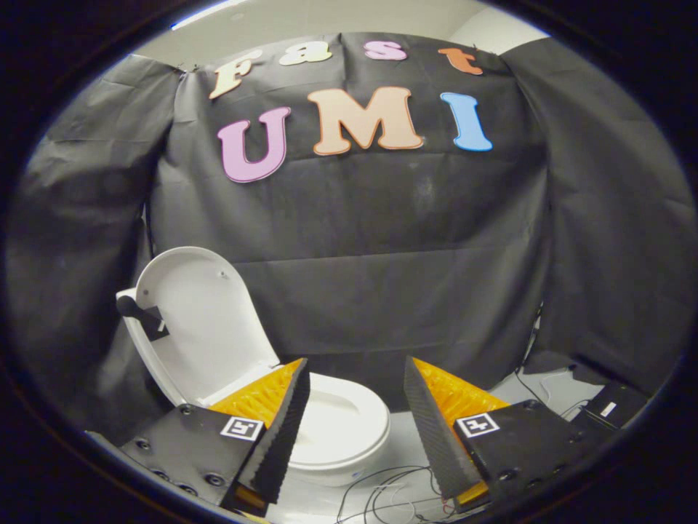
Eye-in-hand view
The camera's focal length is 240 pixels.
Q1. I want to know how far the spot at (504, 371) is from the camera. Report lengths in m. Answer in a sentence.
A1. I'd say 0.736m.

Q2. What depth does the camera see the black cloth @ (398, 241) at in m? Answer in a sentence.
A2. That's 0.717m.

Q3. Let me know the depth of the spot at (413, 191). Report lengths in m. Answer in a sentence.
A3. Its depth is about 0.676m.

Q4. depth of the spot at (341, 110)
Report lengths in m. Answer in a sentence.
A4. The depth is 0.609m.

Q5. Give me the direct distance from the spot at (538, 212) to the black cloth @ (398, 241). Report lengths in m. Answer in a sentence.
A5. That's roughly 0.550m.

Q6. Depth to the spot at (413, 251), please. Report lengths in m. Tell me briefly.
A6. 0.722m from the camera.

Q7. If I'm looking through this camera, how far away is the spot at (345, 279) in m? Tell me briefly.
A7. Approximately 0.748m.

